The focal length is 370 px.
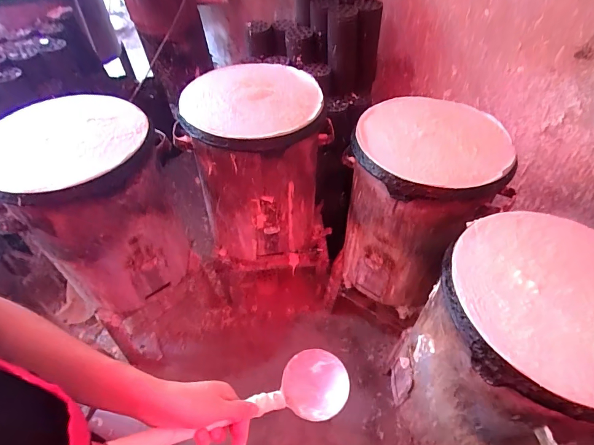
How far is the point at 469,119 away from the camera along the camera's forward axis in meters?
0.96

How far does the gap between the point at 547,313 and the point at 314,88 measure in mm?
769

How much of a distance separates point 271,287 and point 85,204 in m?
0.84

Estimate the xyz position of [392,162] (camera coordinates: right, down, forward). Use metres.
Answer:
(0.220, -0.135, 0.848)

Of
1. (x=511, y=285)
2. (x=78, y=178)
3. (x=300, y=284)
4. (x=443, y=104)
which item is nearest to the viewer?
(x=511, y=285)

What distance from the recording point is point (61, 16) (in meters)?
1.56

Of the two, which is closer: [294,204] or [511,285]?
[511,285]

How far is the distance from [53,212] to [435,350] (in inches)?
33.57

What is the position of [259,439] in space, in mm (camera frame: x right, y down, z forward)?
(-127, 751, 1259)

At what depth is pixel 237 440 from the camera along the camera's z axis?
41.1 centimetres

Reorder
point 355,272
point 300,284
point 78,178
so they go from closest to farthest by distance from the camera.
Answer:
point 78,178 → point 355,272 → point 300,284

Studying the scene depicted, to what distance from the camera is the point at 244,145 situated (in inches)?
35.39

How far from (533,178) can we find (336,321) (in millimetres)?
873

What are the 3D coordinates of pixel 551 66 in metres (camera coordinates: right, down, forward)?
(0.781, -0.477, 1.143)

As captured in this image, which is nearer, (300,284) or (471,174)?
(471,174)

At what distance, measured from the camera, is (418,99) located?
41.05 inches

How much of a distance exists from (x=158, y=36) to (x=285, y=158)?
55.45 inches

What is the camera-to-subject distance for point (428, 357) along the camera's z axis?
74.3cm

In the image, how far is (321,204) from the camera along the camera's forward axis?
4.651ft

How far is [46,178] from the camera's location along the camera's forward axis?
0.81 m

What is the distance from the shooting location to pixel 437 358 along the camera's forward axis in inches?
28.10

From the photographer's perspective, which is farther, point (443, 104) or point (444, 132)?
point (443, 104)

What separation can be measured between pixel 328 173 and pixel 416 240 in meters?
0.57
